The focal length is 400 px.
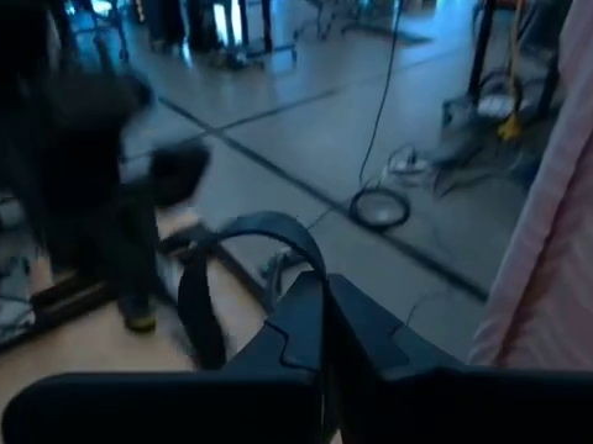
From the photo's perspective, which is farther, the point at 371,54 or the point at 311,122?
the point at 371,54

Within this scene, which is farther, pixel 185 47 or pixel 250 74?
pixel 185 47

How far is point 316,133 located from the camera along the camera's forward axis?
283.9 cm

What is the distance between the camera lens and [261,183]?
2343mm

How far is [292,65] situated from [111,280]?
14.109ft

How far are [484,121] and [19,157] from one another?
2987mm

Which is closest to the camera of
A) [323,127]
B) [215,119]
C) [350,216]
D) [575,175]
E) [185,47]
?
[575,175]

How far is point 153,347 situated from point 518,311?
83.3 cm

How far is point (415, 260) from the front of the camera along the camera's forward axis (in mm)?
1734

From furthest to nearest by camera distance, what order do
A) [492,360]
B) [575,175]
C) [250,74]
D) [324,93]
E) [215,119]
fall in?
[250,74]
[324,93]
[215,119]
[492,360]
[575,175]

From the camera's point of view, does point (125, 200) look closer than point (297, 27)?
Yes

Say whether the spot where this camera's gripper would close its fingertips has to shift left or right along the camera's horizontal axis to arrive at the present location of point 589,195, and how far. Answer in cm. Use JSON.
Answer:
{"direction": "right", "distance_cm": 53.5}

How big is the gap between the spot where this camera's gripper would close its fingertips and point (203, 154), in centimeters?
20.9

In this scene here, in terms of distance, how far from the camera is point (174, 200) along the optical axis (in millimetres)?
304

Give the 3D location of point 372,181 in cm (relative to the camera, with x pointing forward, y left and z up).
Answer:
(228.3, -42.5, 22.6)

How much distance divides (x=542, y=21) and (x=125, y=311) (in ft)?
9.13

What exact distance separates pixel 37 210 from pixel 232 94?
3.61 meters

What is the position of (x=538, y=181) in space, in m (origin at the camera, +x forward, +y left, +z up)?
(0.808, -0.477, 0.079)

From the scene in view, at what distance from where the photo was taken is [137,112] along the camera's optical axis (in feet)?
0.74

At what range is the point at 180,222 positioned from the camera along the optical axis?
2.473 ft

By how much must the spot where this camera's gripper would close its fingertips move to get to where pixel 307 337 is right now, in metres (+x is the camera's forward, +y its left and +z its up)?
(-0.040, 0.004, -0.001)

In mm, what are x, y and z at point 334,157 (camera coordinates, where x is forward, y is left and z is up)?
(2548, -234, 409)

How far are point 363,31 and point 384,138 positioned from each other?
300.1 centimetres

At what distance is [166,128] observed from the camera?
3.07 m

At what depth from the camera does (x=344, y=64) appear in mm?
4116

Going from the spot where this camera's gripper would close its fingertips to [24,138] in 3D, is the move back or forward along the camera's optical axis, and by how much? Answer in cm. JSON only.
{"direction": "forward", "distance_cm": 11.3}

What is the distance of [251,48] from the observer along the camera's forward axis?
4.46 meters
